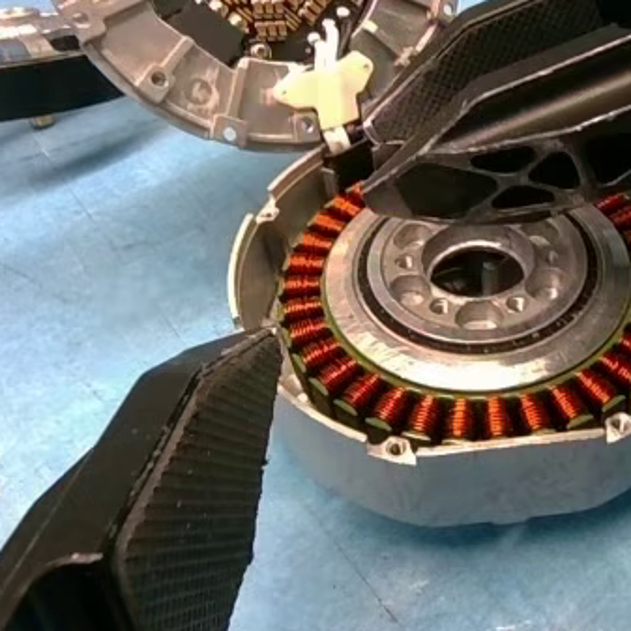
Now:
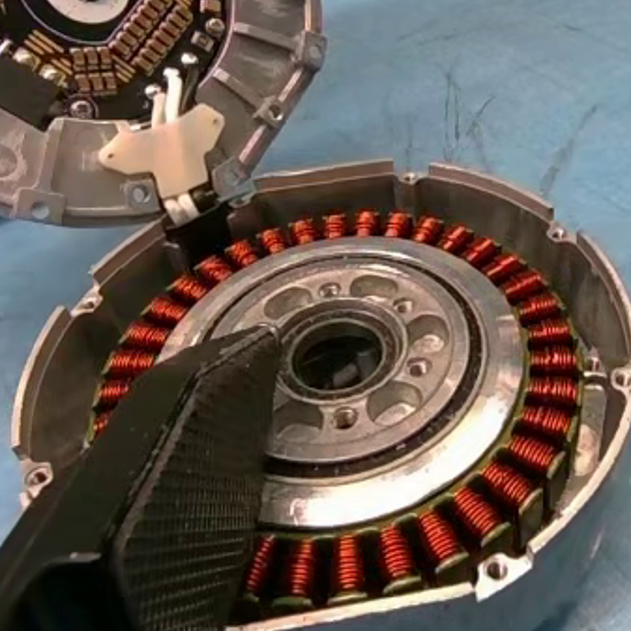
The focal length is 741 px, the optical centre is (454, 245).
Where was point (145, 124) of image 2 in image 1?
[309, 66]
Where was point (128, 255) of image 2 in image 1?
[295, 176]
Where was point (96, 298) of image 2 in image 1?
[273, 210]
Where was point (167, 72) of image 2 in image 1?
[325, 22]
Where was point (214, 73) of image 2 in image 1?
[365, 25]
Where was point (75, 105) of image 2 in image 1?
[255, 48]
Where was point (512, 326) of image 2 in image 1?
[623, 252]
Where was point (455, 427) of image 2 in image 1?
[577, 324]
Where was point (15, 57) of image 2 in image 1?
[210, 5]
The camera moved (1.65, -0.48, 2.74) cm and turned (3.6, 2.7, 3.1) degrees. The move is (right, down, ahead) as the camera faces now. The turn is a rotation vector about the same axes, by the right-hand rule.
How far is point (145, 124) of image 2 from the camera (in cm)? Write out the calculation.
Match in image 1: (309, 66)
Lens distortion: small
Without the rotation = (309, 66) rotated by (-3.6, -2.7, -3.1) degrees = (266, 122)
Shift in x = 266 − 145 = 121 px
Pixels from centre = 266 − 454 = -188 px
Depth = (focal length × move right − pixels from centre × move ahead) ÷ shift = (741 × 1.65 − (-188) × 2.74) ÷ 121 = (1222.65 − (-515.12)) ÷ 121 = 1737.77 ÷ 121 = 14.4 cm
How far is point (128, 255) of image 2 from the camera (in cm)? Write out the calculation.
Match in image 1: (295, 176)
Lens distortion: small
Without the rotation = (295, 176) rotated by (-3.6, -2.7, -3.1) degrees = (256, 232)
Shift in x = 256 − 128 = 128 px
Pixels from centre = 256 − 454 = -198 px
Depth = (focal length × move right − pixels from centre × move ahead) ÷ shift = (741 × 1.65 − (-198) × 2.74) ÷ 128 = (1222.65 − (-542.52)) ÷ 128 = 1765.17 ÷ 128 = 13.8 cm
